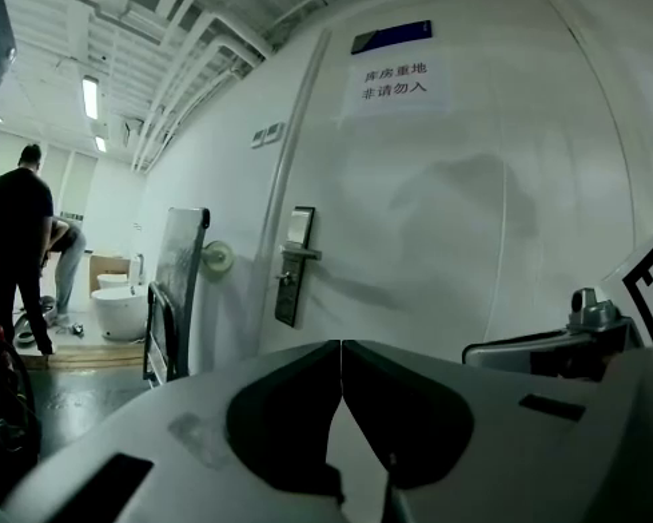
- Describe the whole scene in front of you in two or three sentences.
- A closed, pale door with a lever handle and a paper sign in Chinese fills much of the view, with my dark gripper fingers at the bottom. To the left, two people are bending or leaning near white bathroom fixtures on a raised platform. Pipes and lit lamps run along the ceiling above them.
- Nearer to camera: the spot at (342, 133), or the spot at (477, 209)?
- The spot at (477, 209).
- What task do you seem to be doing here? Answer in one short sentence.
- I seem to be approaching a closed door, perhaps to open it by its handle.
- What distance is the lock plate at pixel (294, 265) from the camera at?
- About 53.8 cm.
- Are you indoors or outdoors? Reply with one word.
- Indoors
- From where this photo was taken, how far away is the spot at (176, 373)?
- About 66.2 cm.
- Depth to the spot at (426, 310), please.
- About 36.4 cm.
